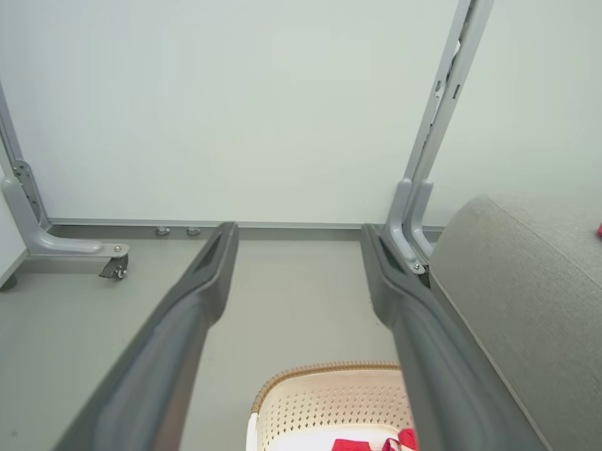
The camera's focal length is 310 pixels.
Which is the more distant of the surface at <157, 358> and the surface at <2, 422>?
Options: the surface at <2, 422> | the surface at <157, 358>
the surface at <2, 422>

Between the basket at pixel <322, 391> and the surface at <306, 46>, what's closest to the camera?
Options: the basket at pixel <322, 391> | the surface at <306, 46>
the basket at pixel <322, 391>

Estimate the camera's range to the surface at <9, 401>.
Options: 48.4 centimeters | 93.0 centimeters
48.4 centimeters

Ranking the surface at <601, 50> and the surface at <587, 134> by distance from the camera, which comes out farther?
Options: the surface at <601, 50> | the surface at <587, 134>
the surface at <587, 134>

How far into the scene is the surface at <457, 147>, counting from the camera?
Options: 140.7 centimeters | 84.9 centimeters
84.9 centimeters

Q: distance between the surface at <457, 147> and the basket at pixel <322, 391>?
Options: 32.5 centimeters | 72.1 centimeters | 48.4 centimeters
72.1 centimeters

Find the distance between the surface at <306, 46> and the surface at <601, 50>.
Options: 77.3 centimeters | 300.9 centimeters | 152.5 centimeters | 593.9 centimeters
77.3 centimeters

